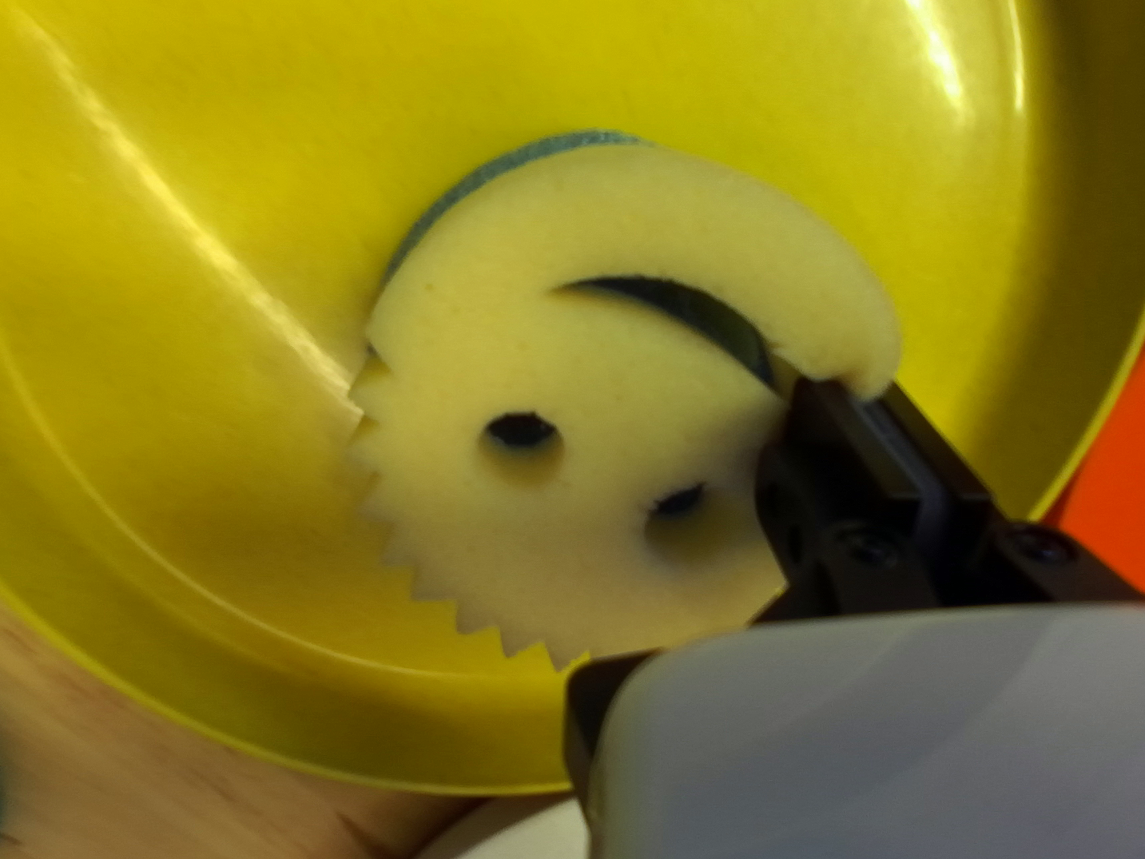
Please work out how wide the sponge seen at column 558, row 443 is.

2.9 inches

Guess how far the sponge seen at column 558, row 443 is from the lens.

6.3 inches

